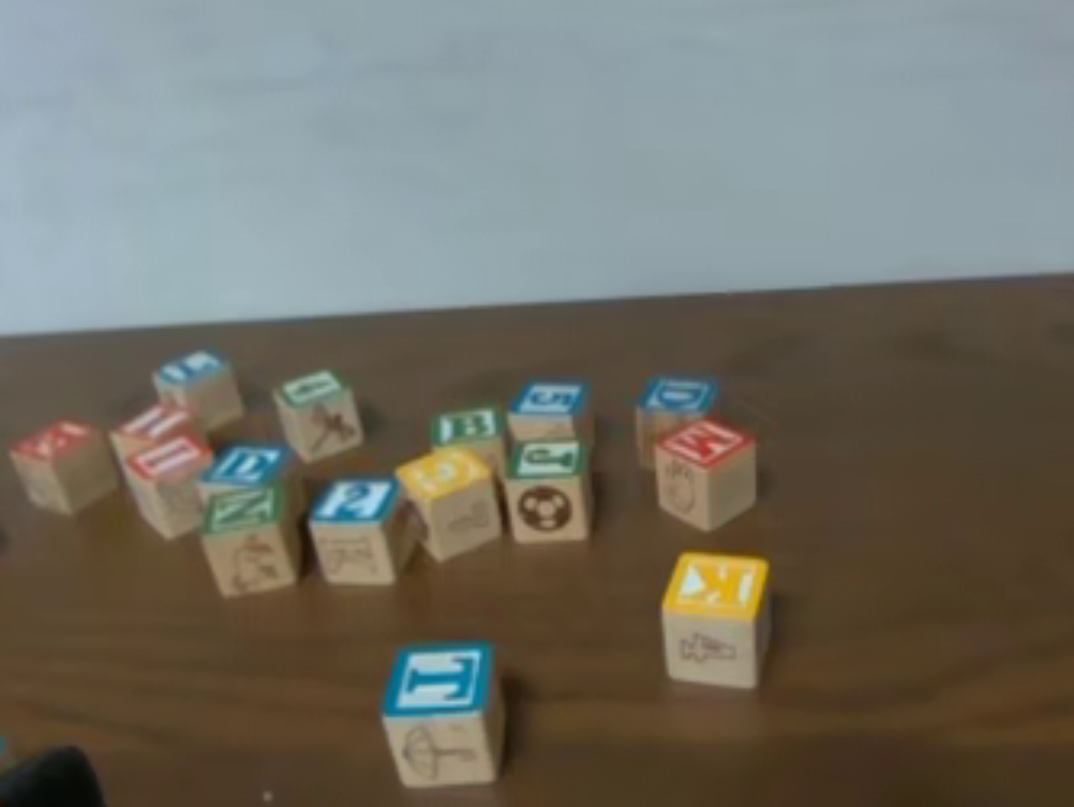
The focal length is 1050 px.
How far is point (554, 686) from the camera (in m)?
0.348
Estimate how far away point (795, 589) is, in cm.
37.6
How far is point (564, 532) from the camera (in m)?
0.415
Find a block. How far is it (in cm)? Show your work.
Position in the image: (442, 705)
Edges: (443, 644), (443, 786)
Size in the image = 786 - 644 = 142 px
Real size ≈ 4.2 cm
Distance = focal length × real size / size in the image = 1050 × 4.2 / 142 = 31.1 cm
